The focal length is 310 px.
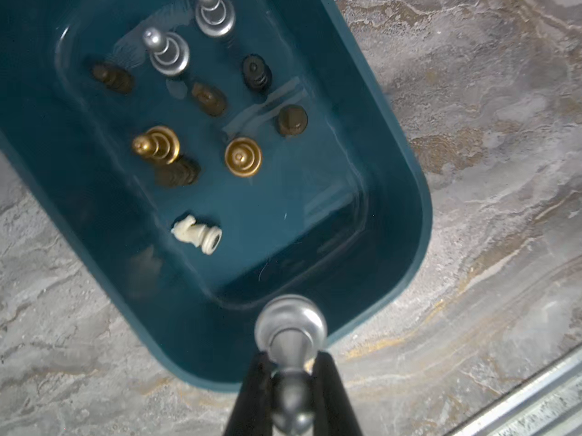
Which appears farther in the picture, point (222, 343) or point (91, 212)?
point (222, 343)

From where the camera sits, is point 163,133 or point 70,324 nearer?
point 163,133

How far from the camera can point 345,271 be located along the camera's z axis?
20.3 cm

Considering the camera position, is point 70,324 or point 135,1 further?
point 70,324

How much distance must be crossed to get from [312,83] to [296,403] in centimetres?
17.3

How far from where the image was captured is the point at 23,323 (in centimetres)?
22.2

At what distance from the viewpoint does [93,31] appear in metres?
0.19

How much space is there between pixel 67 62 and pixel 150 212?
0.331 ft

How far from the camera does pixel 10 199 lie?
20.7cm

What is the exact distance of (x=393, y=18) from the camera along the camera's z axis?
7.90 inches

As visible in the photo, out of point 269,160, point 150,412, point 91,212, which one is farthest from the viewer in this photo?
point 150,412

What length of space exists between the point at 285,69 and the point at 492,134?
156 mm

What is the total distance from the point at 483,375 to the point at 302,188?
0.21 meters

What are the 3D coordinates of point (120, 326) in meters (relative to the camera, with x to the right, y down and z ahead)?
(-0.122, 0.072, 0.228)

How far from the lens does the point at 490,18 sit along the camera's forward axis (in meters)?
0.20

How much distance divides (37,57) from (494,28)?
29.6 centimetres

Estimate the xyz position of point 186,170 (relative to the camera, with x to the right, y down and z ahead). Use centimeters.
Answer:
(-6.7, -2.9, 19.7)

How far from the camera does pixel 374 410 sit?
0.25m

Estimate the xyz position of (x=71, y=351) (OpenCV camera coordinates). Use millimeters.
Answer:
(-156, 88, 228)

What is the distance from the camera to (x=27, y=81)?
168 millimetres

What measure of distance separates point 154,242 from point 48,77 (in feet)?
0.37

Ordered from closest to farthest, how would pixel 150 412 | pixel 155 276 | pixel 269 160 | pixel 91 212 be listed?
1. pixel 91 212
2. pixel 155 276
3. pixel 269 160
4. pixel 150 412

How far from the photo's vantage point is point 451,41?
206 mm
